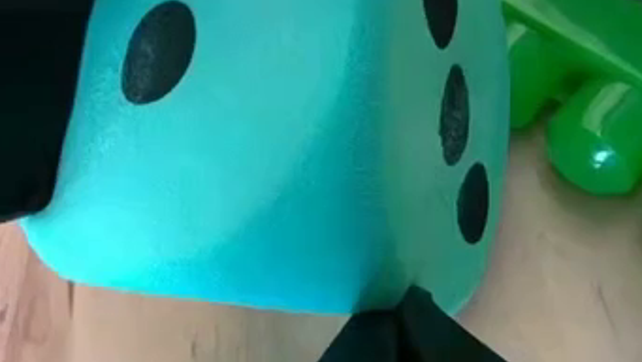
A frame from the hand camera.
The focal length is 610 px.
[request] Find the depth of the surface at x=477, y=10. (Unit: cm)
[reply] The surface at x=477, y=10 sits about 12.0 centimetres away.
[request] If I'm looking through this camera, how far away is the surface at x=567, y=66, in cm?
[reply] Maybe 15.5 centimetres.
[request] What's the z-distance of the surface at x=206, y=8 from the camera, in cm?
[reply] Maybe 8.5 centimetres.
